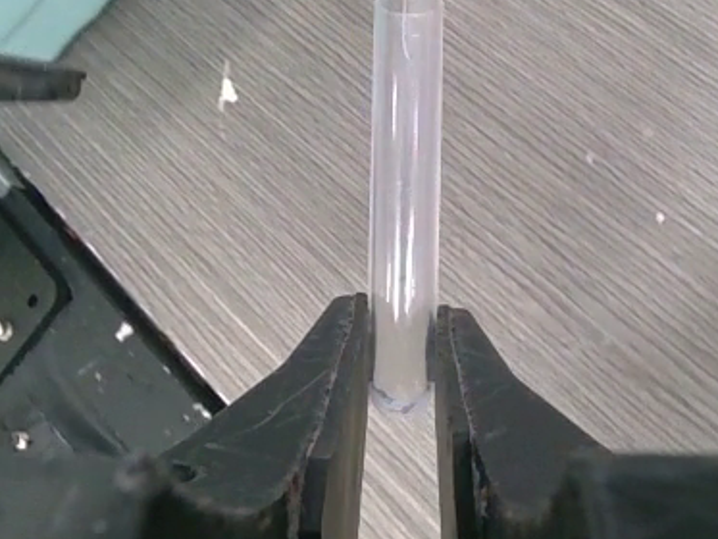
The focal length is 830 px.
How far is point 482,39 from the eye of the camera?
0.331 metres

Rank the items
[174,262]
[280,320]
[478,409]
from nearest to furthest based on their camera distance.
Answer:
[478,409] < [280,320] < [174,262]

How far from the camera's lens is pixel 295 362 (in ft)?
0.366

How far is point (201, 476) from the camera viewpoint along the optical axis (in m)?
0.074

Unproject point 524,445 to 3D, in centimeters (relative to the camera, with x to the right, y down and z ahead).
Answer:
(1.7, 1.7, 8.3)

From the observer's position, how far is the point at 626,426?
29.4cm

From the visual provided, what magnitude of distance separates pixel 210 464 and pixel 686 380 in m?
0.246

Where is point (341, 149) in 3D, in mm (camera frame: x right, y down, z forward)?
(-7, -51, 352)

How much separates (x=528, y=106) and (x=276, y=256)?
123 mm

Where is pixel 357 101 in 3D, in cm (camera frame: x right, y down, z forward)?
(0.0, -7.2, 35.1)

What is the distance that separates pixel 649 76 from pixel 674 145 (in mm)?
29

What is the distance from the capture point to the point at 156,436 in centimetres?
37.2

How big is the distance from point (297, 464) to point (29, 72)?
9.2 cm

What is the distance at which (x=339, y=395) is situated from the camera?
0.100 meters

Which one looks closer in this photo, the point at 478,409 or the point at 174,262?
the point at 478,409

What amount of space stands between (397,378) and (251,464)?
2.63 inches

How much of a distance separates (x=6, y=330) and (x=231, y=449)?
35.7 centimetres

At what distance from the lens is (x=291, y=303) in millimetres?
354

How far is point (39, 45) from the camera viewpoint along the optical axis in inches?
15.60

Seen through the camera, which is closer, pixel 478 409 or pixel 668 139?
pixel 478 409

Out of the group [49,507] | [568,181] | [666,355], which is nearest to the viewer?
[49,507]

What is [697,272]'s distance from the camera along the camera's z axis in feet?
0.947

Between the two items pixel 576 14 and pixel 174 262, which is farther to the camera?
pixel 174 262
